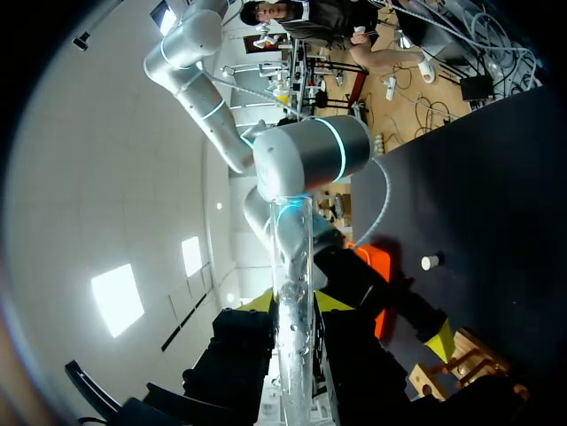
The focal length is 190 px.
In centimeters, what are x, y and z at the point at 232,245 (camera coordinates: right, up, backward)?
(-169.7, -65.5, -510.7)

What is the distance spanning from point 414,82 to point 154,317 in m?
3.448

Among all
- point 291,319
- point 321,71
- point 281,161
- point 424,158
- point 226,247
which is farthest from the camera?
point 226,247

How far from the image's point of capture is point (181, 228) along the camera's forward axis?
2621 mm

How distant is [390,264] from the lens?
15.57 inches

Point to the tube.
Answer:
(292, 240)

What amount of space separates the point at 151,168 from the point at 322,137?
2517 mm

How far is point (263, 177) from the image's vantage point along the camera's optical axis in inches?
9.01

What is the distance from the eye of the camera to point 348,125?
0.216m

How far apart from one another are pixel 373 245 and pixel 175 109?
330.1cm

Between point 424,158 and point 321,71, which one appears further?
point 321,71

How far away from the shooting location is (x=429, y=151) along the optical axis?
240 millimetres

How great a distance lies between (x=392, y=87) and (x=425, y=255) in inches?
65.11

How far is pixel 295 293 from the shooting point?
9.5 centimetres

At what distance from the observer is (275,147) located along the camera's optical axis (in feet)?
0.654

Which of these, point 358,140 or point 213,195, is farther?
point 213,195

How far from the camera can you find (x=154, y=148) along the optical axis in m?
1.850

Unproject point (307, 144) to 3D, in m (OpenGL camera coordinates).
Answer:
(0.017, 0.089, -0.202)
